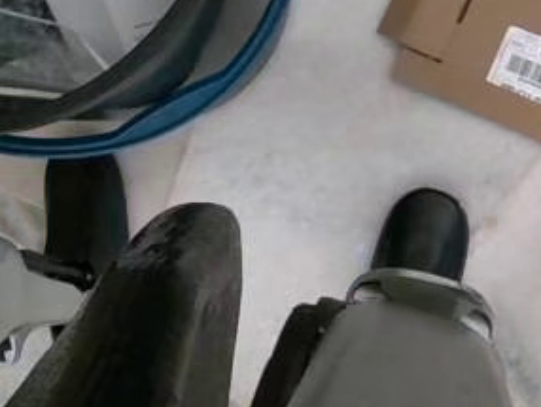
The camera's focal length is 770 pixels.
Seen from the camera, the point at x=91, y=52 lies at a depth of 51.5 centimeters.
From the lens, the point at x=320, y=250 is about 63.5 centimeters away.
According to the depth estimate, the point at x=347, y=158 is 61.6 centimeters from the camera.
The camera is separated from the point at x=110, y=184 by 63.1 centimeters.
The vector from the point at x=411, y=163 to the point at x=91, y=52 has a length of 25.8 centimeters.
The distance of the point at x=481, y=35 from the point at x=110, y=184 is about 31.7 centimeters.
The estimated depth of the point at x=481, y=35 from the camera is 56.8 centimeters.
